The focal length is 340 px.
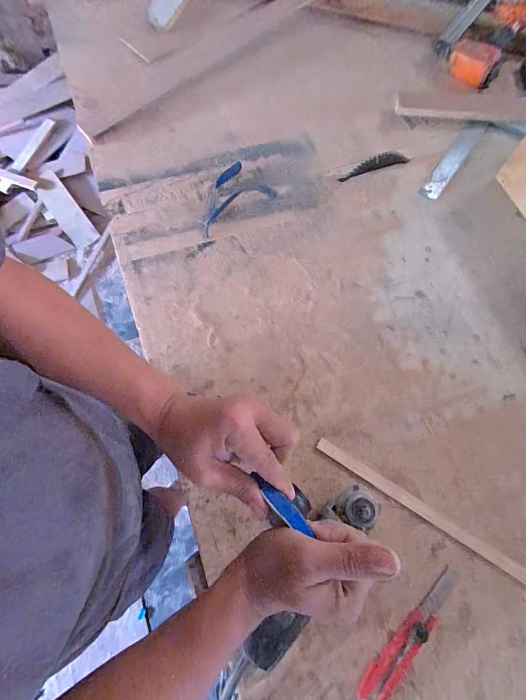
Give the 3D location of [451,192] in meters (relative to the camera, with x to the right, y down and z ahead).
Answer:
(0.394, -0.330, 0.709)

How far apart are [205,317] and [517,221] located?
2.070ft

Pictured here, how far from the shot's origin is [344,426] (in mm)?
551

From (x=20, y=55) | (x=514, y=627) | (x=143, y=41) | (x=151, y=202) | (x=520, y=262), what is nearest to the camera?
(x=514, y=627)

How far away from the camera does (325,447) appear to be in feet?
1.736

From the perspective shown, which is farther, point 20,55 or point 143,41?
point 20,55

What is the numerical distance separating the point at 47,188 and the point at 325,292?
175.2 centimetres

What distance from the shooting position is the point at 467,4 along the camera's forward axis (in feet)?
2.564

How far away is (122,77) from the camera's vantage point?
100.9 centimetres

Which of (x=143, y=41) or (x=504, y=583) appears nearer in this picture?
(x=504, y=583)

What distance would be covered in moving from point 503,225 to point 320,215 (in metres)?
0.352

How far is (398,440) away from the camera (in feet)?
1.773

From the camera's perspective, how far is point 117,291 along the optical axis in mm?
1567

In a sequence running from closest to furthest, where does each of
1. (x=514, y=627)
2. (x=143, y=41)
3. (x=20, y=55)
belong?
(x=514, y=627)
(x=143, y=41)
(x=20, y=55)

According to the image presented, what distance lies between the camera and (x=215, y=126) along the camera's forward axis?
81.9 cm

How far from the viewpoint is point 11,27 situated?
173.2 cm

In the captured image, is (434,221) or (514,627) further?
(434,221)

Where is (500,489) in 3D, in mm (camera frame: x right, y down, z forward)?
(363, 214, 517)

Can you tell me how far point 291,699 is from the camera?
435 millimetres

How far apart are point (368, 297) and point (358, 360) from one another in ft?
0.412

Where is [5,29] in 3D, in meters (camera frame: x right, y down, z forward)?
(-1.336, -1.667, 1.756)

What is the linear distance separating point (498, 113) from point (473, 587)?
97.0 centimetres
